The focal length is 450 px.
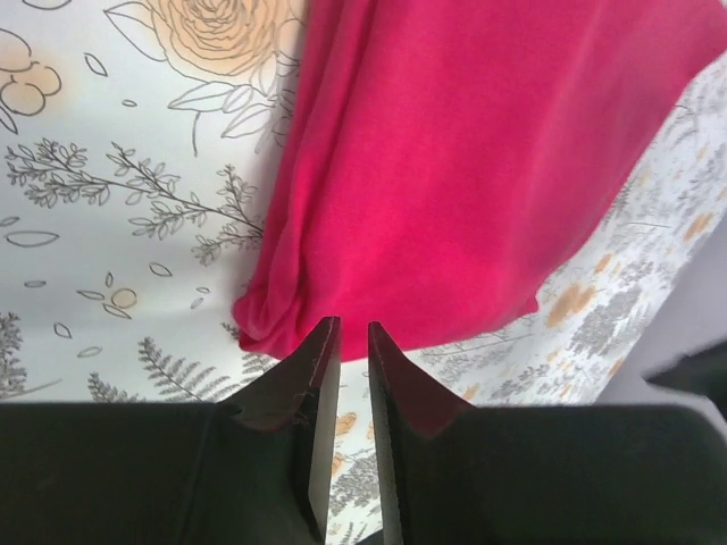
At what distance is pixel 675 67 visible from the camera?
215 millimetres

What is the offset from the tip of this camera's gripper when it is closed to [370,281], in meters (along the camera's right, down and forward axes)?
(0.007, -0.016, 0.016)

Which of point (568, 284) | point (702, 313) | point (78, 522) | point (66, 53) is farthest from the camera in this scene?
point (702, 313)

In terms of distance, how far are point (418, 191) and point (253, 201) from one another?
0.187 ft

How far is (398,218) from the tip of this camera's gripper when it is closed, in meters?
0.042

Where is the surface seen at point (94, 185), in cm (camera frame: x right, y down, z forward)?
(-7.0, -2.5, 11.9)

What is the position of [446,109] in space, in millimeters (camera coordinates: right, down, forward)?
(30, -55, 145)

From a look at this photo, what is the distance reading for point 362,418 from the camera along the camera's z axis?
0.897 ft

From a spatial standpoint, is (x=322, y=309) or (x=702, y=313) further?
(x=702, y=313)

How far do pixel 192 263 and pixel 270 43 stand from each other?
73mm

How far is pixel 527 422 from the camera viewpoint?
0.032 m

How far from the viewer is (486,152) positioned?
0.532ft

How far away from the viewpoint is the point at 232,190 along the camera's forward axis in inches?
5.68

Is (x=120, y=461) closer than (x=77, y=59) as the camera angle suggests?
Yes

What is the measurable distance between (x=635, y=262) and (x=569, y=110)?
0.350m

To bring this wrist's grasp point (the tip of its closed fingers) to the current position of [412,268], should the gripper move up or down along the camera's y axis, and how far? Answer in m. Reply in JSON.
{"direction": "up", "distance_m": 0.021}

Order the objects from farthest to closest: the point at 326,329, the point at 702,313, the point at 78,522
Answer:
1. the point at 702,313
2. the point at 326,329
3. the point at 78,522

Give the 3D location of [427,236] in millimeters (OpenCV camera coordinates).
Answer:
(27, -15, 168)

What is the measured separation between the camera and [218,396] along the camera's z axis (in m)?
0.188

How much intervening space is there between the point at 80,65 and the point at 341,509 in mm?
315

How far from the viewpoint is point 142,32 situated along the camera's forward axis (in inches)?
4.27

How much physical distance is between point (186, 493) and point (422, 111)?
0.133 metres

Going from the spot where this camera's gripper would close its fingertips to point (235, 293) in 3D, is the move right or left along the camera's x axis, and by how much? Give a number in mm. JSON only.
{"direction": "left", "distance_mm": 43}

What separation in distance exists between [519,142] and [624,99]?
3.02 inches

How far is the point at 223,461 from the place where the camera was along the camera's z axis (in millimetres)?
39

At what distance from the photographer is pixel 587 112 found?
7.42 inches

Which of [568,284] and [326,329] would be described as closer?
[326,329]
